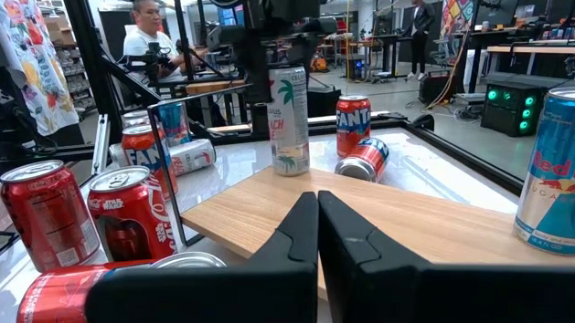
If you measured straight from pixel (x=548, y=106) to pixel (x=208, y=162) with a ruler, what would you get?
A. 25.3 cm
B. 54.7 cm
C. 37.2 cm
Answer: B
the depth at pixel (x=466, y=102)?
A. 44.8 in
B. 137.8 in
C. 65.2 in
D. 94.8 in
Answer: B
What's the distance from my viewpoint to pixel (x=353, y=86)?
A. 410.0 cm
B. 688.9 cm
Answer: A
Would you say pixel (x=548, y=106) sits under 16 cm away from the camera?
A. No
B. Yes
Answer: A
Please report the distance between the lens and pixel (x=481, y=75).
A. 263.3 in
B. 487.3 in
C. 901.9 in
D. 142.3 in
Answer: D
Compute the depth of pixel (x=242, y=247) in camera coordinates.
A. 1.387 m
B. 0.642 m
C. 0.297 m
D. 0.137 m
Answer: C
